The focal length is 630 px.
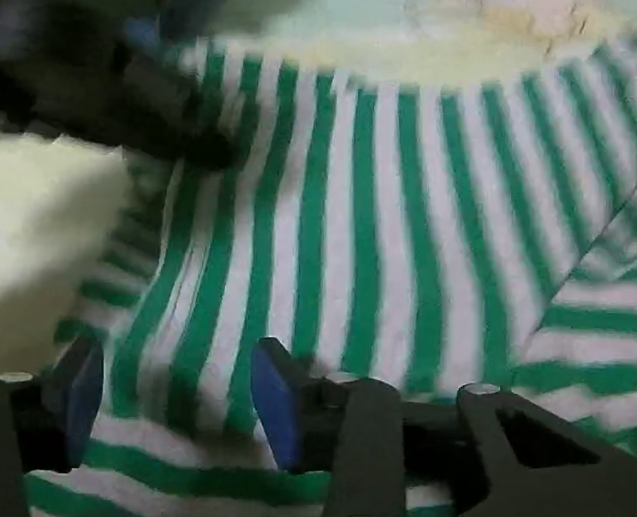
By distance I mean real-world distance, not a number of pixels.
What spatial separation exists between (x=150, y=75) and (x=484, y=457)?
0.483 ft

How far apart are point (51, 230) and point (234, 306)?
4.54 inches

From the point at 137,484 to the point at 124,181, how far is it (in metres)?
0.17

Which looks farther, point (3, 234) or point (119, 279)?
point (3, 234)

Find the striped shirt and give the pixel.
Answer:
[422, 237]

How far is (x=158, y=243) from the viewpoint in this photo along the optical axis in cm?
24.7

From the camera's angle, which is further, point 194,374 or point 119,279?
point 119,279

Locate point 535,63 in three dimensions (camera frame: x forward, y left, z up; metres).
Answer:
(0.358, -0.135, 0.112)

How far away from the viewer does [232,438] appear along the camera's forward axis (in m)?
0.18

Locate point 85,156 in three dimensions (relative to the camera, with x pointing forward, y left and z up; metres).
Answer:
(0.324, 0.124, 0.055)

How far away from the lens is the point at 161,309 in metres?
0.22

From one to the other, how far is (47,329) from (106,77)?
0.11m

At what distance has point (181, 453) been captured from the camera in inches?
7.11

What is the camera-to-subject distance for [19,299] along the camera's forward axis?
0.24m

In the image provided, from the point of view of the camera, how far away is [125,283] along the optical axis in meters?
0.24

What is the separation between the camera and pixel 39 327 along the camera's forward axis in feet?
0.76

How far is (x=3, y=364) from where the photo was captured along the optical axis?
0.716ft

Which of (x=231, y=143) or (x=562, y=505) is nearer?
(x=562, y=505)
